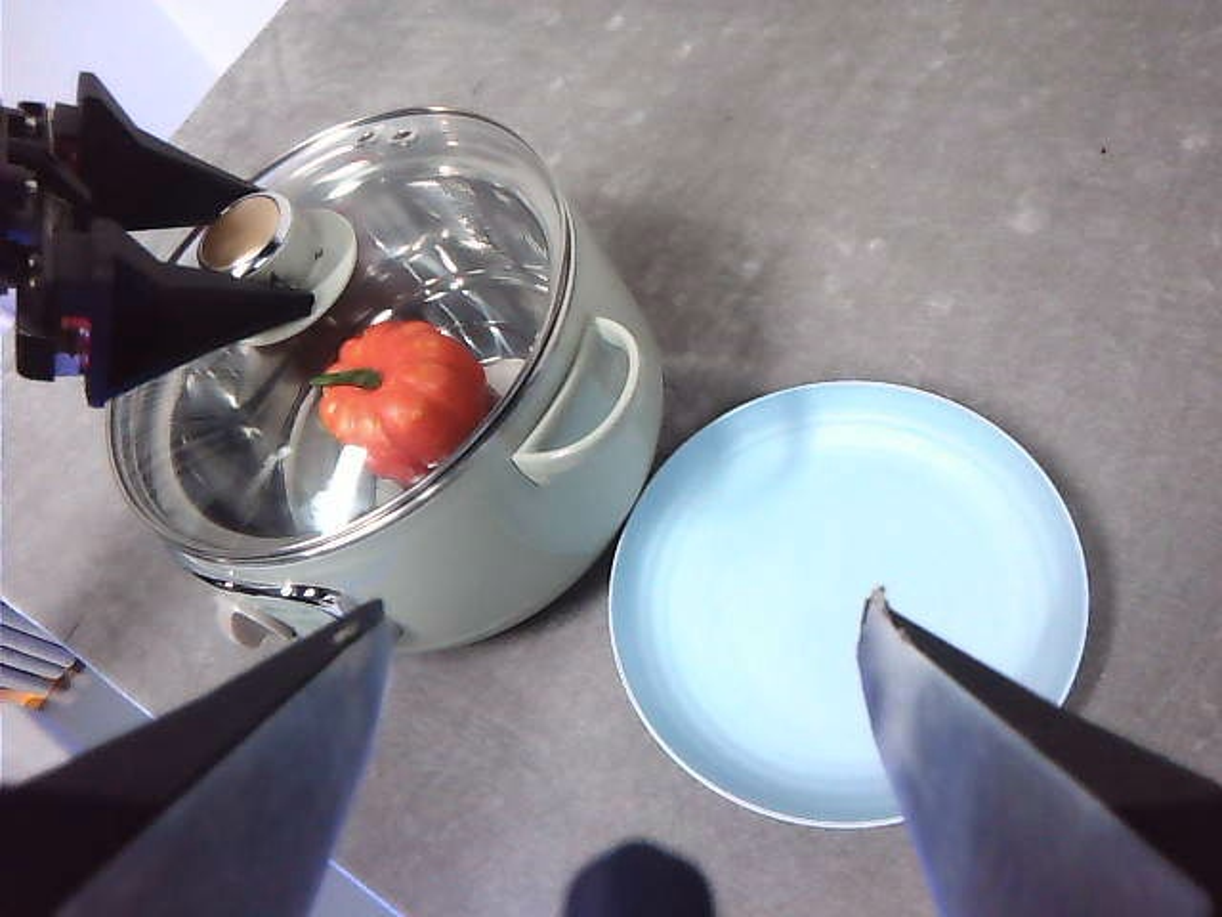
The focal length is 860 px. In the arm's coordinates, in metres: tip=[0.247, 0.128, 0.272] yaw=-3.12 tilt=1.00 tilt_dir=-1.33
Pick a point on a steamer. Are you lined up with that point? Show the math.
Steamer: at (575, 480)
Where the gripper would land, going straight down: (822, 878)
Offset right in the picture ~ -0.078 m
Offset up in the picture ~ 0.145 m
Picture right, in the arm's axes = (cos(yaw), sin(yaw)) = (cos(-3.12), sin(-3.12)) = (-1.000, -0.022)
Picture up, in the arm's axes = (-sin(yaw), cos(yaw)) = (0.022, -1.000)
Move = offset right * picture right + offset up * picture up = -0.078 * (-1.000, -0.022) + 0.145 * (0.022, -1.000) = (0.081, -0.143) m
New position = tip + move = (0.247, 0.128) + (0.081, -0.143) = (0.328, -0.015) m
Length of the move = sqrt(0.081**2 + (-0.143)**2) = 0.164 m
Lined up (within 0.02 m)? 0.164 >= 0.02, so no
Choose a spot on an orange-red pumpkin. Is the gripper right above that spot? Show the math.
Orange-red pumpkin: at (400, 398)
Where the gripper would land, going straight down: (822, 878)
Offset right in the picture ~ -0.160 m
Offset up in the picture ~ 0.192 m
Picture right, in the arm's axes = (cos(yaw), sin(yaw)) = (cos(-3.12), sin(-3.12)) = (-1.000, -0.022)
Picture up, in the arm's axes = (-sin(yaw), cos(yaw)) = (0.022, -1.000)
Move = offset right * picture right + offset up * picture up = -0.160 * (-1.000, -0.022) + 0.192 * (0.022, -1.000) = (0.164, -0.188) m
New position = tip + move = (0.247, 0.128) + (0.164, -0.188) = (0.411, -0.060) m
Length of the move = sqrt(0.164**2 + (-0.188)**2) = 0.249 m
Lined up (within 0.02 m)? 0.249 >= 0.02, so no
